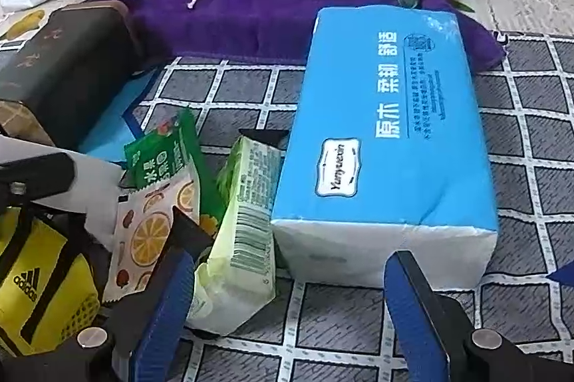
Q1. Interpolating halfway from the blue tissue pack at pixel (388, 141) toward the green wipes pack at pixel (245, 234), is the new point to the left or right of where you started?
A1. Left

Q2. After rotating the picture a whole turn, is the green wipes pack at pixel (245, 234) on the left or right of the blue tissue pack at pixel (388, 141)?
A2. Left

